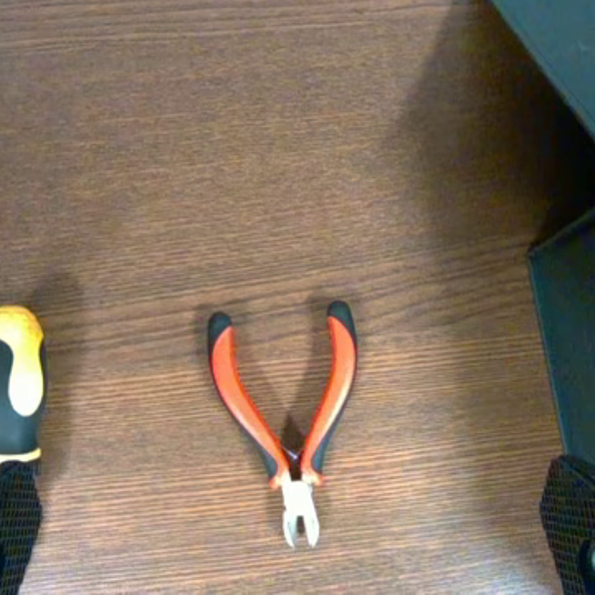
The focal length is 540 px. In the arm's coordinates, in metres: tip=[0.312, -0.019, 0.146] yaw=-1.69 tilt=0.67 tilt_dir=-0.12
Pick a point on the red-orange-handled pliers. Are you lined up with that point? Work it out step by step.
Red-orange-handled pliers: pixel (295, 468)
Going straight down, the gripper lands at: (289, 442)
Offset right in the picture ≈ 0.002 m
Offset up in the picture ≈ -0.012 m
Picture right, in the arm's axes = (cos(yaw), sin(yaw)) = (cos(-1.69), sin(-1.69)) = (-0.119, -0.993)
Picture up, in the arm's axes = (-sin(yaw), cos(yaw)) = (0.993, -0.119)
Move = offset right × picture right + offset up × picture up = 0.002 × (-0.119, -0.993) + (-0.012) × (0.993, -0.119) = (-0.012, -0.001) m
Goal = tip + move = (0.312, -0.019) + (-0.012, -0.001) = (0.300, -0.020) m
Length of the move = √((-0.012)² + (-0.001)²) = 0.012 m
Lined up (within 0.02 m)? 0.012 < 0.02, so yes
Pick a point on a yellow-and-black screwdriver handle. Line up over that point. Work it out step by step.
Yellow-and-black screwdriver handle: pixel (7, 371)
Going straight down, the gripper lands at: (289, 442)
Offset right in the picture ≈ -0.117 m
Offset up in the picture ≈ 0.028 m
Picture right, in the arm's axes = (cos(yaw), sin(yaw)) = (cos(-1.69), sin(-1.69)) = (-0.119, -0.993)
Picture up, in the arm's axes = (-sin(yaw), cos(yaw)) = (0.993, -0.119)
Move = offset right × picture right + offset up × picture up = -0.117 × (-0.119, -0.993) + 0.028 × (0.993, -0.119) = (0.042, 0.113) m
Goal = tip + move = (0.312, -0.019) + (0.042, 0.113) = (0.354, 0.094) m
Length of the move = √(0.042² + 0.113²) = 0.121 m
Lined up to begin with (within 0.02 m)? 0.121 ≥ 0.02, so no
